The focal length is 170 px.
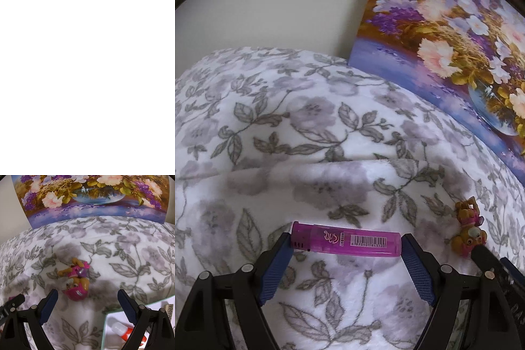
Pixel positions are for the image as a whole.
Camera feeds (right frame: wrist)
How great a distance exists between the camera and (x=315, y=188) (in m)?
0.154

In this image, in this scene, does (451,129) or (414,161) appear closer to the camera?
(414,161)

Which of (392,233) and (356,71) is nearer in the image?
(392,233)

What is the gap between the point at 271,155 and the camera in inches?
6.30

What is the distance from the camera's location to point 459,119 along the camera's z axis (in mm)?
271

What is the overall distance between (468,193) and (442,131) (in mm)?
110

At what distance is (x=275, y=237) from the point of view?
12.6 centimetres

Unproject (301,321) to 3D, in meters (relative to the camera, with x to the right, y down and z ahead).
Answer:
(-0.041, 0.125, 0.096)

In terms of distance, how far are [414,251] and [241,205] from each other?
14.8 centimetres

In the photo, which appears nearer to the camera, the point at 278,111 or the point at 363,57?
the point at 278,111

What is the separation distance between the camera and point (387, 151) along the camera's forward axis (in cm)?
19.2

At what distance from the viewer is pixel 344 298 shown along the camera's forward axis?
0.114m

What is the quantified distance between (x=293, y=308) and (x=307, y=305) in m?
0.014

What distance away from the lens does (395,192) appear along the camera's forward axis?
16.9 centimetres

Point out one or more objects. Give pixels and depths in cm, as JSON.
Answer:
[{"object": "purple lighter", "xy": [346, 239], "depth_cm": 10.3}, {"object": "floral blanket", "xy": [315, 129], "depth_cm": 18.6}]

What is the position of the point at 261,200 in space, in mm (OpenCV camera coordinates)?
(-82, 22, 137)

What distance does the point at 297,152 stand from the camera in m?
0.167

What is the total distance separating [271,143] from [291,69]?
0.562 ft
